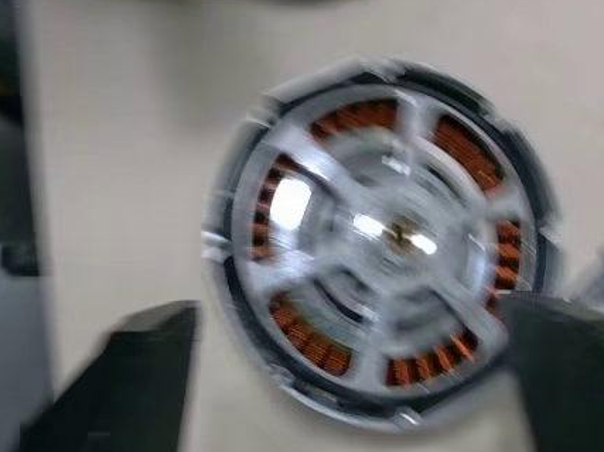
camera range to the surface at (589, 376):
3.0 in
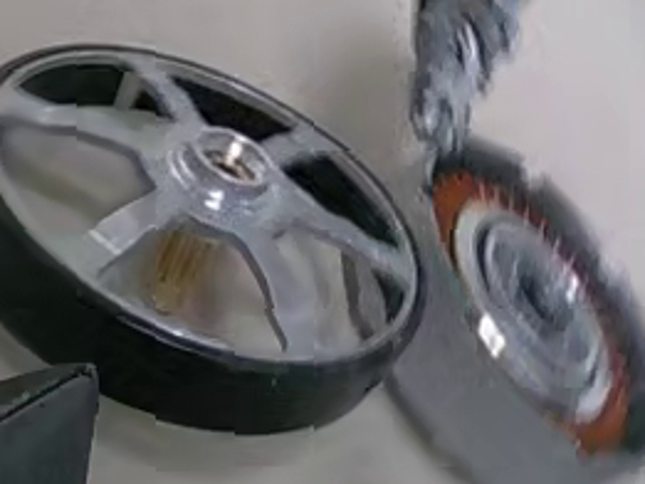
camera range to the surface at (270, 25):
10.3 in
